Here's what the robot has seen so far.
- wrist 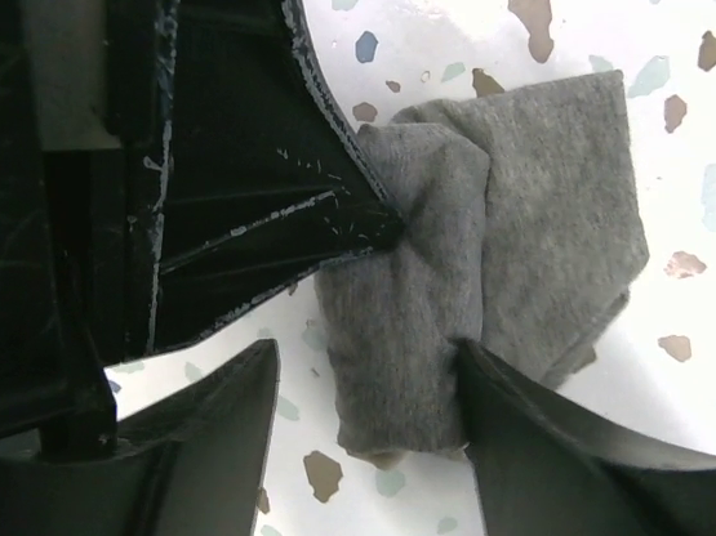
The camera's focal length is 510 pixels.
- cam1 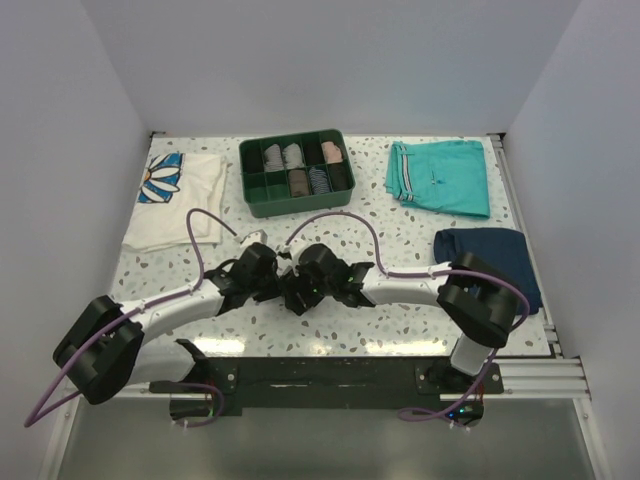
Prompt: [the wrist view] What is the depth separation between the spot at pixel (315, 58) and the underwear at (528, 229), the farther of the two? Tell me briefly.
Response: I'd say 0.069m.

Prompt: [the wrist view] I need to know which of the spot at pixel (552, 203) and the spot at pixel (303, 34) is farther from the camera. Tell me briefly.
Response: The spot at pixel (552, 203), by depth.

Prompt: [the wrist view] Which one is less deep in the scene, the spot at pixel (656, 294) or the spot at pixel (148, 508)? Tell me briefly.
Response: I'd say the spot at pixel (148, 508).

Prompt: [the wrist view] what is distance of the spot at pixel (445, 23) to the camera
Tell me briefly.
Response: I'd estimate 0.160m.

